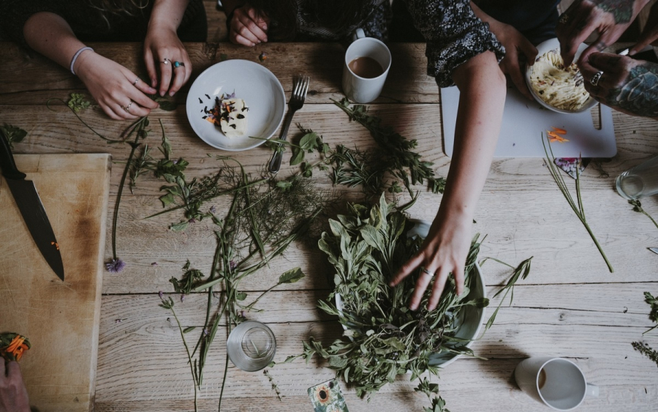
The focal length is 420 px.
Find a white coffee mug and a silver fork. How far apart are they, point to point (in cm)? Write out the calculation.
White coffee mug: at (360, 83), depth: about 74.2 cm
Silver fork: at (293, 108), depth: about 80.5 cm
Difference in the image plane: about 12.6 cm
Depth difference = 80.5 - 74.2 = 6.3 cm
Straight-line distance = sqrt(difference in the image plane^2 + depth difference^2) = sqrt(12.6^2 + 6.3^2) = 14.1 cm
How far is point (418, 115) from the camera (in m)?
0.817
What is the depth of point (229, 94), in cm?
80.6
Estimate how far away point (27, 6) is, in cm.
81.5
